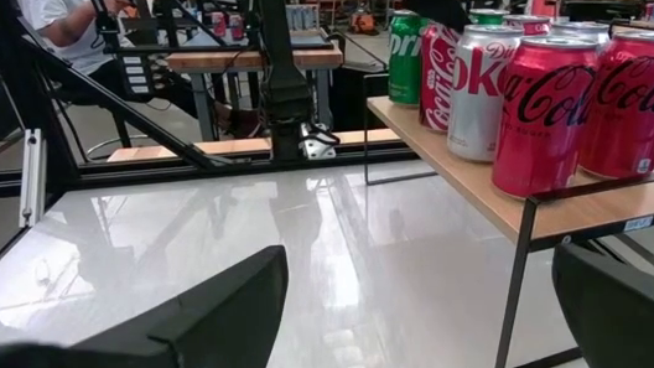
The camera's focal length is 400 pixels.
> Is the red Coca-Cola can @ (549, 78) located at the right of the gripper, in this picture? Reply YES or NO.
YES
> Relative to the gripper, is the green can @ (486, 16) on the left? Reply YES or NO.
NO
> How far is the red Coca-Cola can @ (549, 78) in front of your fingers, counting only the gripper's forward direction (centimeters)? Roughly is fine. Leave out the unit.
19
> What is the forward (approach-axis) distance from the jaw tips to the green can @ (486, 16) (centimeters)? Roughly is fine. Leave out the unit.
35
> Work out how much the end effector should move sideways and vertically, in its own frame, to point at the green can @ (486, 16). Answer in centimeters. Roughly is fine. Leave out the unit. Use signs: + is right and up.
(9, 9)
